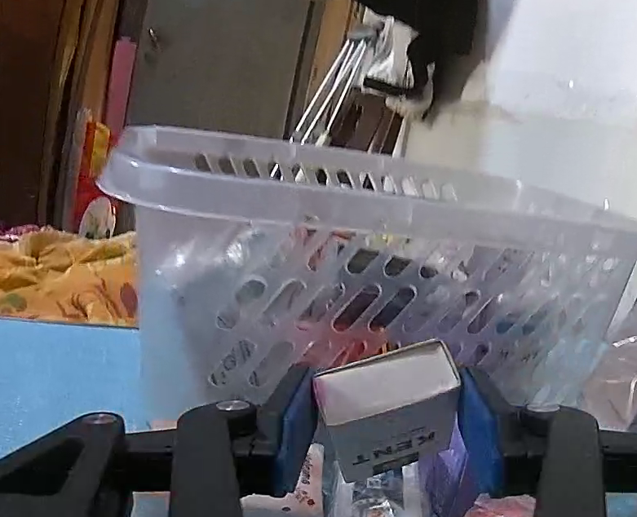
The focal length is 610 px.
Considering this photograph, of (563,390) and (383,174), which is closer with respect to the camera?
(563,390)

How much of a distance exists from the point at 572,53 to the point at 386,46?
59.1 cm

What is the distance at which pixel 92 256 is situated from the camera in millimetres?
1197

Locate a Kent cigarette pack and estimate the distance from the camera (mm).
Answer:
(387,409), 140 mm

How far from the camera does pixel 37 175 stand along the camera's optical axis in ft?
7.311

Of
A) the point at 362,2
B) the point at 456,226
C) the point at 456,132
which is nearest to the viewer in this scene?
the point at 456,226

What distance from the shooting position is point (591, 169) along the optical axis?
1.021m

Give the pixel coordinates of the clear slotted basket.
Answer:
(378, 250)

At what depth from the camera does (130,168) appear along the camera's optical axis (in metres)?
0.222

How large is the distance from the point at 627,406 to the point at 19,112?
240.8 cm

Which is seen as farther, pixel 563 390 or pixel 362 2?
pixel 362 2

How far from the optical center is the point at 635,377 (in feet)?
0.674

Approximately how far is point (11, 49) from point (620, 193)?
7.097ft

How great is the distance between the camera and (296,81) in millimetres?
2809

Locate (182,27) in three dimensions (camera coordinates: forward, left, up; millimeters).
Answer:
(2548, 629, 1024)

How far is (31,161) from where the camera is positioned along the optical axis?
220.7 centimetres

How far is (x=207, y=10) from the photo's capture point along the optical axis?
100.77 inches

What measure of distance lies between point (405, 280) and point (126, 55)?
260.7 centimetres

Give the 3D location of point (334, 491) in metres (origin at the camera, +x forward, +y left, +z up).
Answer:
(0.201, -0.004, -0.081)
